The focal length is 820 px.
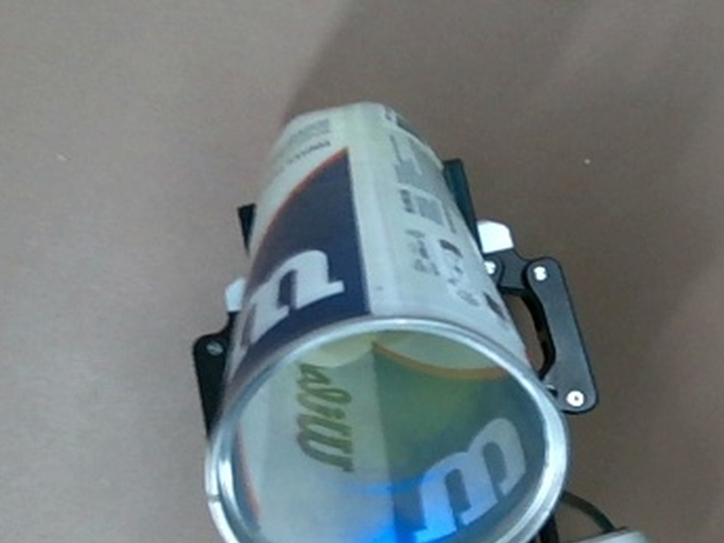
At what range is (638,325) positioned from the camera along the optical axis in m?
0.39

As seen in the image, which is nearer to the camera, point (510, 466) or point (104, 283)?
point (510, 466)

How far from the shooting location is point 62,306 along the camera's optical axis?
14.78 inches

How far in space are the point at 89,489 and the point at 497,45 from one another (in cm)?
28.4

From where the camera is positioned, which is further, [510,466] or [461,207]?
[461,207]

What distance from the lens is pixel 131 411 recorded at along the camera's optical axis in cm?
39.6

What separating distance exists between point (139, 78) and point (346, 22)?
3.29 inches

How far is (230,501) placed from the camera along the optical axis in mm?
173

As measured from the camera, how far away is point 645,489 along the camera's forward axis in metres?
0.43

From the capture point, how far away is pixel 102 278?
37.1cm

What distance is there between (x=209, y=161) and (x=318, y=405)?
15.6 centimetres

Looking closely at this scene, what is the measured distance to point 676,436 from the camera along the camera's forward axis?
0.42m

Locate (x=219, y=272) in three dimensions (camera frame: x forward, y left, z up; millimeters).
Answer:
(372, 62, -1)

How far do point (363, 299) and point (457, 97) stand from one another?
0.647 feet

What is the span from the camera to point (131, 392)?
0.39m

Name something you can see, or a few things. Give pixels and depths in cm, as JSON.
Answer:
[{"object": "upright can", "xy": [388, 426], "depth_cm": 22.5}]

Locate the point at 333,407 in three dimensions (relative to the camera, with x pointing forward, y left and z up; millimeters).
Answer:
(231, 8, -39)

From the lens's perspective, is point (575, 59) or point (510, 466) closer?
point (510, 466)
